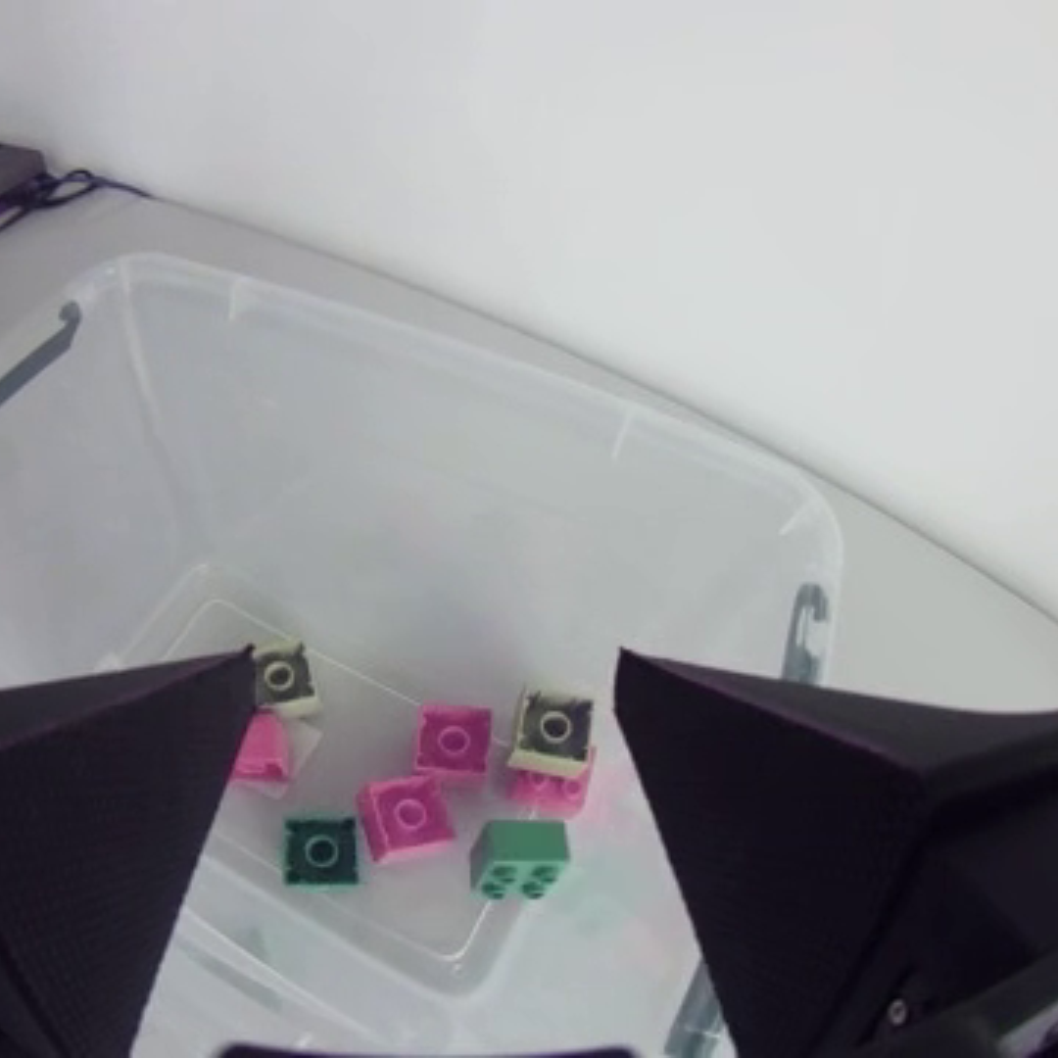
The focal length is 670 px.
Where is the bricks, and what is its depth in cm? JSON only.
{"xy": [451, 745], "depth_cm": 27.5}
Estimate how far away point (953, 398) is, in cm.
33.8
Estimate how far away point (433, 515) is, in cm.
24.7
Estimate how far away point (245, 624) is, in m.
0.330
